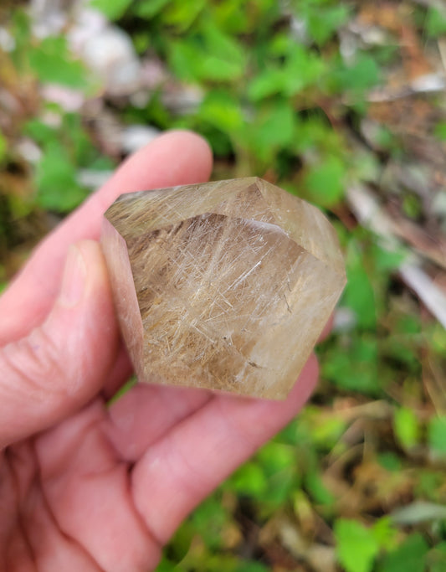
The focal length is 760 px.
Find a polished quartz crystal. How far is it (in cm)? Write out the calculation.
Location: (222, 283)
Endpoints: (105, 255), (332, 310)
Size in pixels = sqrt((332 - 105)^2 + (310 - 255)^2) = 234 px
Actual size: about 5.7 cm
Depth = focal length * actual size / size in pixels = 760 * 5.7 / 234 = 18.5 cm
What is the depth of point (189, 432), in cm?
22.9
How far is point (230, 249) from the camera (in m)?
0.182
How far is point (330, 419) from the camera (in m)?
0.271
